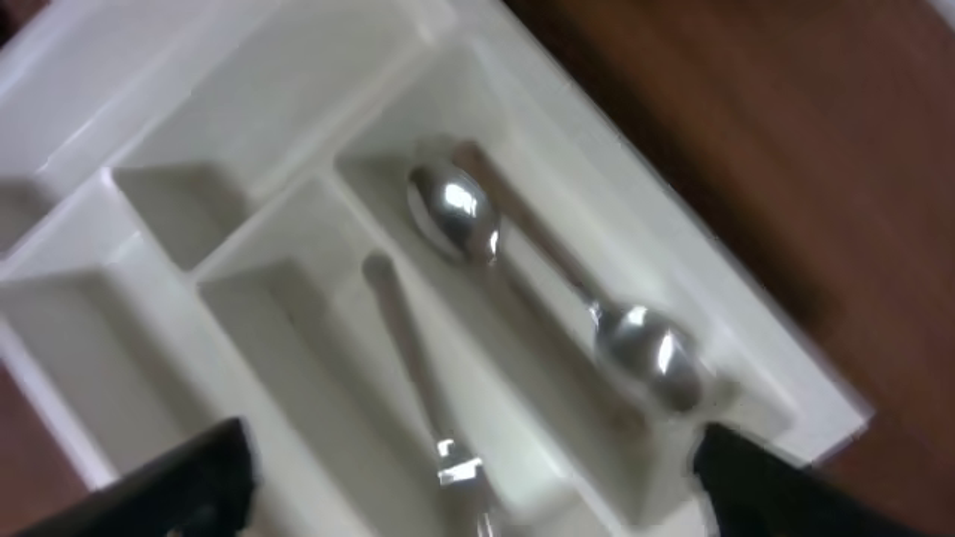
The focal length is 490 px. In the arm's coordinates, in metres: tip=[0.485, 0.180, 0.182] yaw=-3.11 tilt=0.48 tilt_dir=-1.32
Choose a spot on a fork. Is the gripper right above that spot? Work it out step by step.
Fork: pixel (426, 390)
Going straight down, the gripper lands at: (508, 342)
Error right in the image: about -0.050 m
Error up in the image: about -0.032 m
Image right, in the arm's axes = (cos(yaw), sin(yaw)) = (cos(-3.11), sin(-3.11)) = (-1.000, -0.032)
Image up, in the arm's axes = (-sin(yaw), cos(yaw)) = (0.032, -1.000)
Move = error right * image right + error up * image up = -0.050 * (-1.000, -0.032) + (-0.032) * (0.032, -1.000) = (0.049, 0.034) m
Target = tip + move = (0.485, 0.180) + (0.049, 0.034) = (0.534, 0.214) m
Length of the move = sqrt(0.049^2 + 0.034^2) = 0.060 m
Lined up (within 0.02 m)? 0.060 >= 0.02, so no
